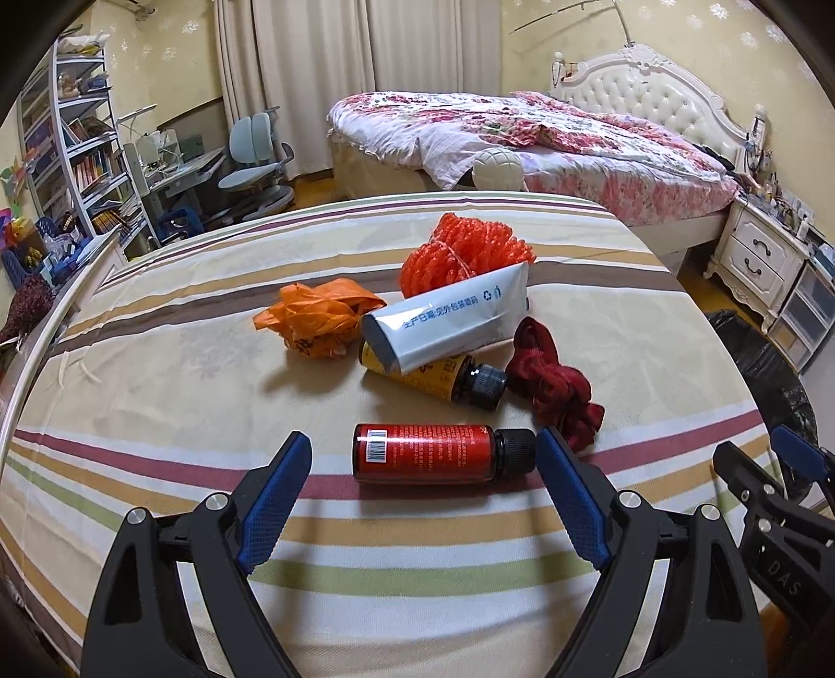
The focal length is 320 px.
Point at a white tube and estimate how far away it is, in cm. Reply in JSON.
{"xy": [449, 324], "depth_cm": 12.8}
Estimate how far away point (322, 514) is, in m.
0.116
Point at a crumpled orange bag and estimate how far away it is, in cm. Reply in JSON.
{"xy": [319, 318], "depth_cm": 14.8}
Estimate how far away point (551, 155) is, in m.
0.555
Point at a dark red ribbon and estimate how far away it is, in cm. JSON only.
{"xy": [553, 386], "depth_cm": 12.6}
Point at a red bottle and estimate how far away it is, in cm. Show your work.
Pixel: (433, 452)
Edges: (443, 485), (444, 424)
Size in pixels = √((444 - 443)² + (485 - 424)²) = 61 px
Actual size ≈ 2.3 cm
Distance from the camera = focal length · actual size / size in pixels = 320 · 2.3 / 61 = 12.1 cm
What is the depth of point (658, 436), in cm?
12.7
